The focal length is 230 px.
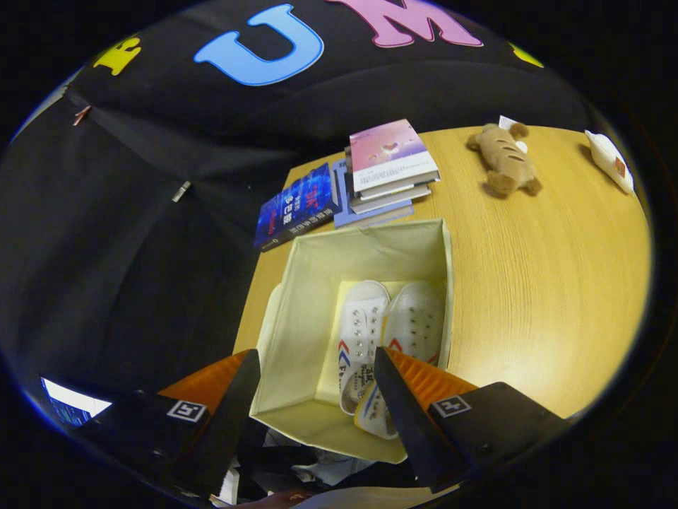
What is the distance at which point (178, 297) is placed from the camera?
2.370ft

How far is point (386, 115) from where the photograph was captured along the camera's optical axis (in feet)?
1.835

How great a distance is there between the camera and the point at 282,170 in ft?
2.770

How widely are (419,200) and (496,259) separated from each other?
0.720ft

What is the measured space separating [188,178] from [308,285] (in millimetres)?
847

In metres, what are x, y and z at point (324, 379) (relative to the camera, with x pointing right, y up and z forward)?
(-0.020, -0.247, 0.345)

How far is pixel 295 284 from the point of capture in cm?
29.5

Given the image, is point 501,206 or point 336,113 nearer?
point 501,206

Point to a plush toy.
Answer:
(506, 161)

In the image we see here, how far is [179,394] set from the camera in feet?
0.227

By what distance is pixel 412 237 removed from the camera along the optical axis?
25.6 centimetres

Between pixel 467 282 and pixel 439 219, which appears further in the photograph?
pixel 467 282

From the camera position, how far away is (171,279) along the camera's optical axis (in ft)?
2.337

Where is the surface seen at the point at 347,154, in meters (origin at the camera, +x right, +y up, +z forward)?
(0.026, 0.294, 0.544)

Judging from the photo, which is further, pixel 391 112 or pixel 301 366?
pixel 391 112

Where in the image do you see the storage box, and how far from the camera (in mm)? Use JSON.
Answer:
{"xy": [312, 318], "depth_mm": 334}

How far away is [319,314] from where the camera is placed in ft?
1.159

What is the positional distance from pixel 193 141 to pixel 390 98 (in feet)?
2.361

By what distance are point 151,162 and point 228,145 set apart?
0.352 m
